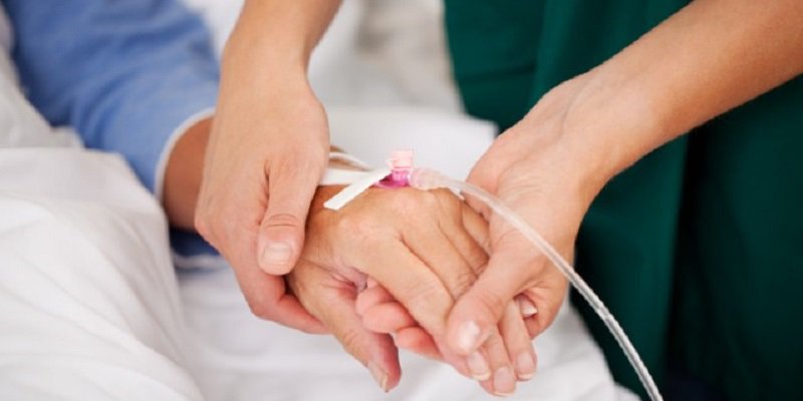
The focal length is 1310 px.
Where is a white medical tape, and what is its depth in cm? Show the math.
Pixel: (354, 186)
Opposite edges: (323, 204), (389, 168)
Apparent span = √((389 - 323)² + (204 - 168)²) = 75 px
True span ≈ 3.4 cm
Depth = focal length × true span / apparent span = 1310 × 3.4 / 75 = 59.4 cm
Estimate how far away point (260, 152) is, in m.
0.626
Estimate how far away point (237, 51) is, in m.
0.678
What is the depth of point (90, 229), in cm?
60.3
